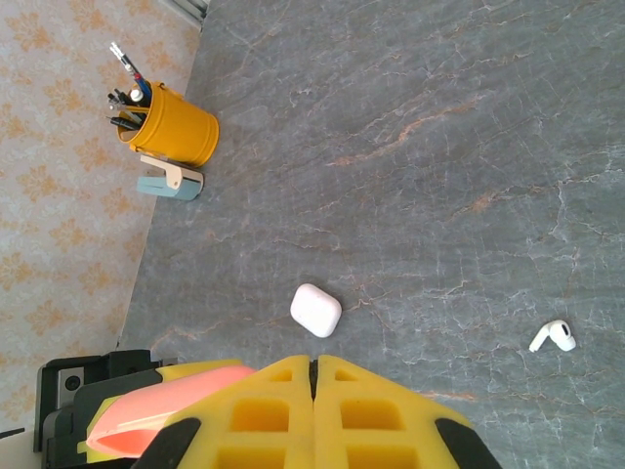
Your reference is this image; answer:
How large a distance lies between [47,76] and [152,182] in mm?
221

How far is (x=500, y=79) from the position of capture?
13.98 inches

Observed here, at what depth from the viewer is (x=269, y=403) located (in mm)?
70

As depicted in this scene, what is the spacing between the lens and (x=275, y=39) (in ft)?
1.843

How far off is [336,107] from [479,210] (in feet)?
0.718

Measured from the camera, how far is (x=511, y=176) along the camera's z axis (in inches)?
13.13

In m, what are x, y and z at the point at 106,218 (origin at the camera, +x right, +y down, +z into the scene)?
(-0.379, -0.023, 0.687)

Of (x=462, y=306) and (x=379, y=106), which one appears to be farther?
(x=379, y=106)

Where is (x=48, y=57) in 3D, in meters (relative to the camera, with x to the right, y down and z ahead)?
(-0.414, -0.269, 0.584)

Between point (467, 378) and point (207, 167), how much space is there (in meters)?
0.467

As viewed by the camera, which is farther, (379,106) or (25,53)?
(25,53)

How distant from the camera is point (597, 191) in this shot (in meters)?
0.294

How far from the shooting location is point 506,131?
13.51 inches

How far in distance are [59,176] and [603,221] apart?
2.377 ft

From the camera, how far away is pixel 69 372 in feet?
0.532

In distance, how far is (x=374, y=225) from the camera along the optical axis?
1.329 feet

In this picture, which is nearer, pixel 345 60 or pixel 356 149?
pixel 356 149

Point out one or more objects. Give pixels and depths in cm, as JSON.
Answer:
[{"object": "white charging case", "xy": [315, 310], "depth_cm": 40.5}]
